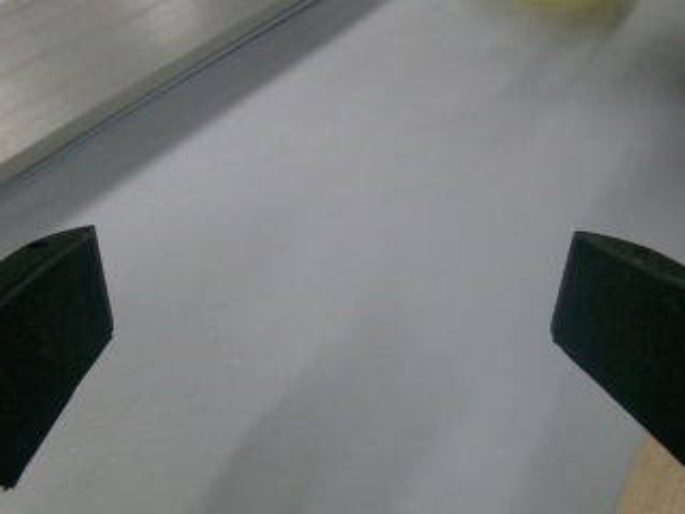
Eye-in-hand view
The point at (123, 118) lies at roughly 24.4 cm from the camera.
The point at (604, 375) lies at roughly 8.2 cm from the camera.
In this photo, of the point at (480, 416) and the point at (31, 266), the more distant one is the point at (480, 416).
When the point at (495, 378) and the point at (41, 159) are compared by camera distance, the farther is the point at (41, 159).
